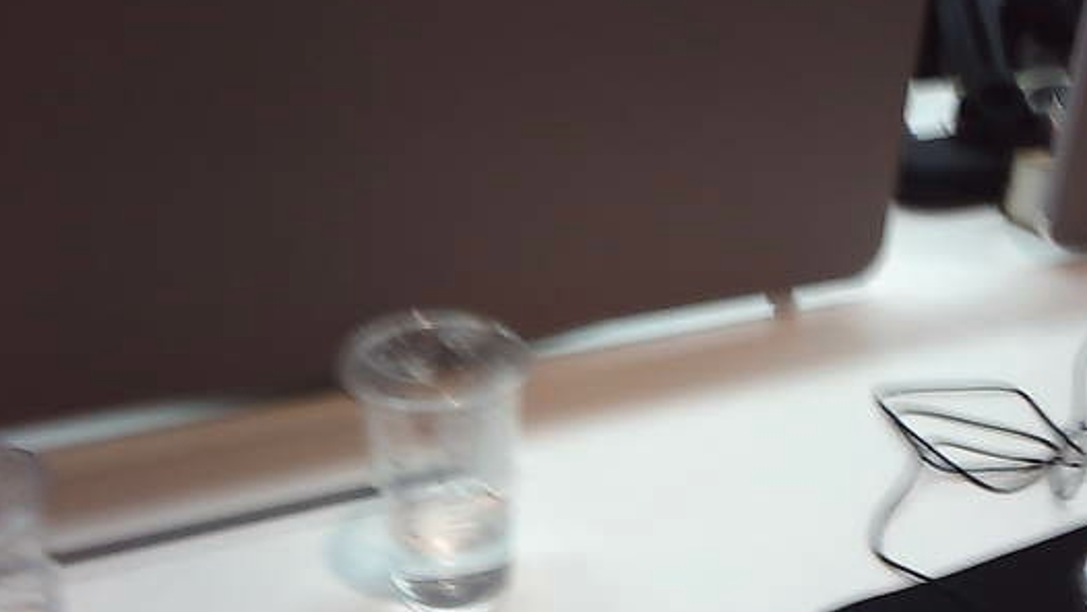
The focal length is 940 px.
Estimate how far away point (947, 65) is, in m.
1.218
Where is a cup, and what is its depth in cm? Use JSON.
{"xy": [437, 377], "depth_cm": 46.3}
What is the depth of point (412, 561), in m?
0.499
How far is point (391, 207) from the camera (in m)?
0.666
